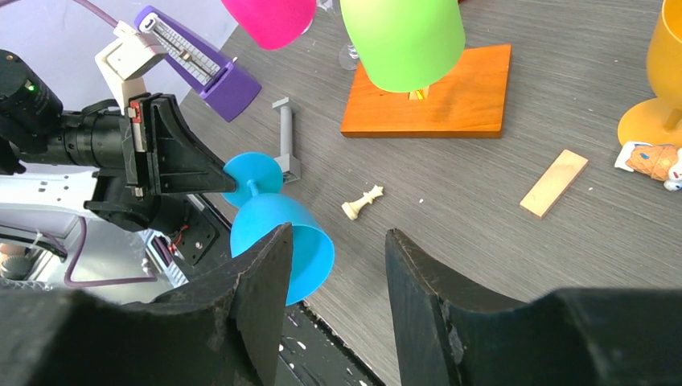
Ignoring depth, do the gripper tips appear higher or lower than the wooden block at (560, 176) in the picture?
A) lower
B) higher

A) lower

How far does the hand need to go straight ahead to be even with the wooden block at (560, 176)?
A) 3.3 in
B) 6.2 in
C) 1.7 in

B) 6.2 in

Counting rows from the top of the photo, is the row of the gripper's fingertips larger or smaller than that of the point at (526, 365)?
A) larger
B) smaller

B) smaller

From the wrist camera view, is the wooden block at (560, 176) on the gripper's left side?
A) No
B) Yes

A) No

